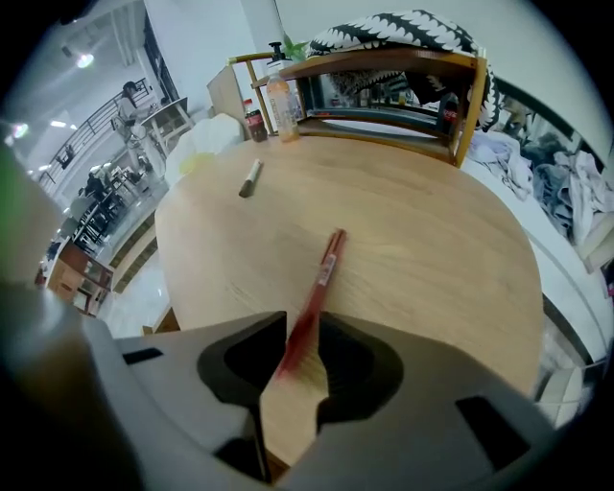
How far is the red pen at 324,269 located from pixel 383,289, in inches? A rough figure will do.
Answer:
2 inches.
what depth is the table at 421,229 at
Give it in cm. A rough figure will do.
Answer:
14 centimeters.
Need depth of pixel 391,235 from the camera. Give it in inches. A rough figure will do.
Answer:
6 inches.
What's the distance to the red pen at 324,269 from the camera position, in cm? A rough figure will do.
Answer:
14 centimeters.
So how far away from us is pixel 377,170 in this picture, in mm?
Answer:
228 millimeters.
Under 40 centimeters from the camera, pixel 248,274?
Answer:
Yes.
